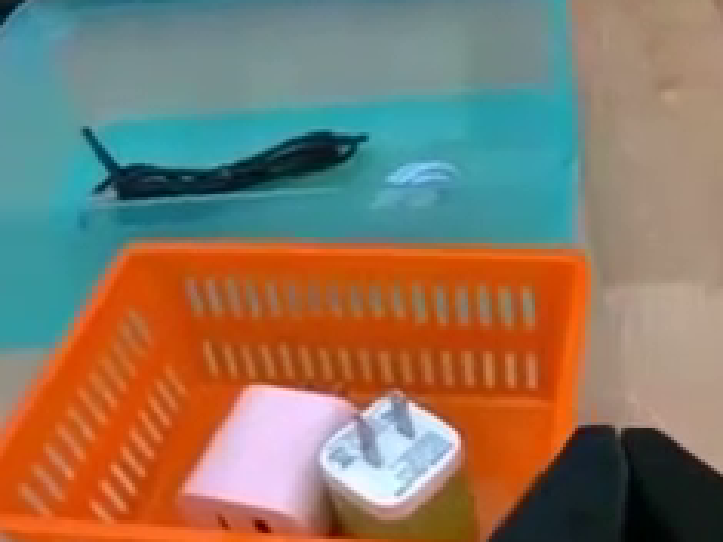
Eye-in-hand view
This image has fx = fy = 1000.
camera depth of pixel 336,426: 29.4 centimetres
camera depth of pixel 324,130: 49.0 centimetres
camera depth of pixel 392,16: 47.7 centimetres
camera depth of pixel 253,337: 34.4 centimetres
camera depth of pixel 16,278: 37.2 centimetres
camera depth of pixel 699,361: 32.8 centimetres
